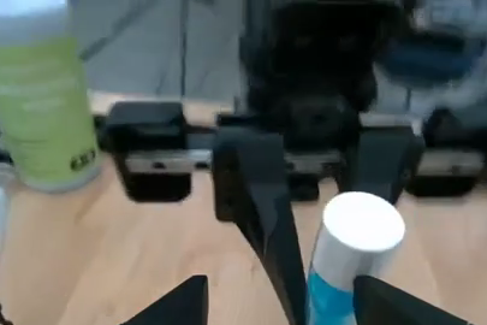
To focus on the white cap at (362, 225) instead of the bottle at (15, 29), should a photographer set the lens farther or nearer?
nearer

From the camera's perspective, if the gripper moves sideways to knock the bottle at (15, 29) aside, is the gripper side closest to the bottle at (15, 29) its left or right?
left

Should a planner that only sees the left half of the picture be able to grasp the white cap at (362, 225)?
no

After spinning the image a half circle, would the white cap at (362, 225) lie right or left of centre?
left

